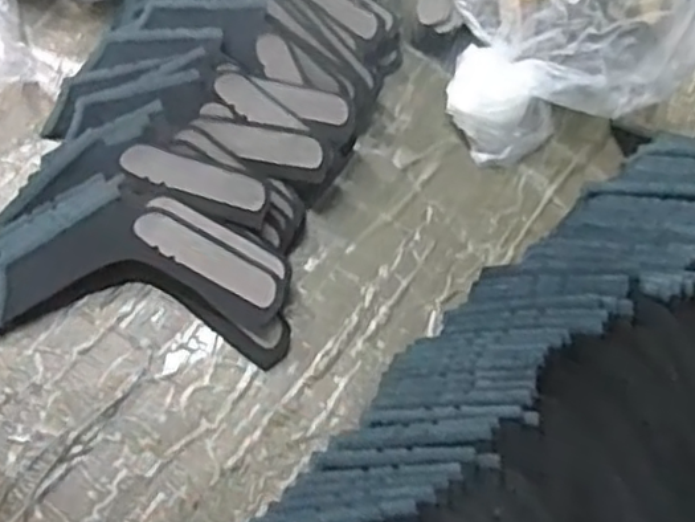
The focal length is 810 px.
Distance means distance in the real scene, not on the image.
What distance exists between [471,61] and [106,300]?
0.256 m

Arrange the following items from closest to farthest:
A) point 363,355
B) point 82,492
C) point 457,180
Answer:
point 82,492 → point 363,355 → point 457,180

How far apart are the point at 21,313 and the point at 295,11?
23.9cm

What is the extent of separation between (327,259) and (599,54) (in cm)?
19.7

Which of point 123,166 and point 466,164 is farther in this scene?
point 466,164

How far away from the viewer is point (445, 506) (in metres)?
0.405

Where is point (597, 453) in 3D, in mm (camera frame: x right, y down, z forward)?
(118, 89, 417)

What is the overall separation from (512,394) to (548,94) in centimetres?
17.6

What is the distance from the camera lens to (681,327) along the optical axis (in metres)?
0.424

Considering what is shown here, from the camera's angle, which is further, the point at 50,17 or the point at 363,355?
the point at 50,17

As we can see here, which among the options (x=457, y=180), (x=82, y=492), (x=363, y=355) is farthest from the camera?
(x=457, y=180)

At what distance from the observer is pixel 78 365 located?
42.6 cm

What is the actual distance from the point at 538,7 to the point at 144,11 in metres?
0.245

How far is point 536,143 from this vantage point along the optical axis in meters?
0.498

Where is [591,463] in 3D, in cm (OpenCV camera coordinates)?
(11.4, 9.3, 41.6)

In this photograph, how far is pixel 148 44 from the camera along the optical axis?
47.5 cm

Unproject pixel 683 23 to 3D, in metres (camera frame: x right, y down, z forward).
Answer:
(0.200, -0.144, 0.483)

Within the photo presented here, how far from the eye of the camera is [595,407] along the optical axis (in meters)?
0.421

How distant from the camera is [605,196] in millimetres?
464

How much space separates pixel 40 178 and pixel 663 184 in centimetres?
35.3

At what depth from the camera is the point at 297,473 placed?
0.416 metres

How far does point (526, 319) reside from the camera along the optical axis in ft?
1.416
